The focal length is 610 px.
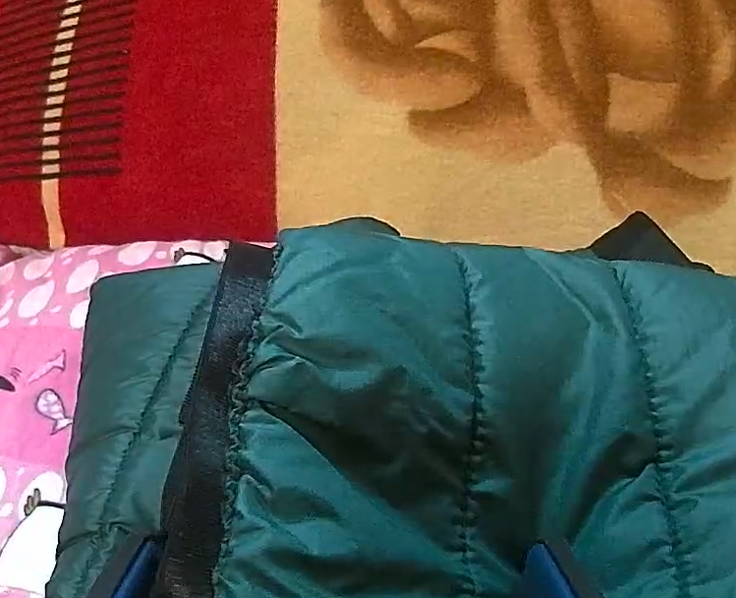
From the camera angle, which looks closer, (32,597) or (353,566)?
(353,566)

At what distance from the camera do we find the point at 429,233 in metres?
0.263

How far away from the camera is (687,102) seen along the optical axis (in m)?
0.231

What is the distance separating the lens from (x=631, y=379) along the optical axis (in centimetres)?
11.6

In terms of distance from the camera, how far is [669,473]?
10.3 centimetres

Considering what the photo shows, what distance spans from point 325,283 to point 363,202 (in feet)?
0.519

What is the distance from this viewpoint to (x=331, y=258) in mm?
121

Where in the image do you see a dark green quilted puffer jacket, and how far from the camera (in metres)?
(695, 466), 0.103 metres

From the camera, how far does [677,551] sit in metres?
0.091

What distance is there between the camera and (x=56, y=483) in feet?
0.551

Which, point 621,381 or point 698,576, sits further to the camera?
point 621,381

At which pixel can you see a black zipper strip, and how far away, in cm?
(206, 446), 10.3 cm

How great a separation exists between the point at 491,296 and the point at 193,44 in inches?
9.05

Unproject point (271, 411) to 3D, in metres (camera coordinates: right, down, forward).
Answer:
(-0.016, 0.019, 0.101)

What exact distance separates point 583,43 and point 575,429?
0.642 feet

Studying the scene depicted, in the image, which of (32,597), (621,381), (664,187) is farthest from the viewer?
(664,187)

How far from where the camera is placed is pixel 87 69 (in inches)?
11.50

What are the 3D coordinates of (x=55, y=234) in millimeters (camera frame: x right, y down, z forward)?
(-172, -41, 306)

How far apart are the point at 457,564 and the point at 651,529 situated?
0.037 meters
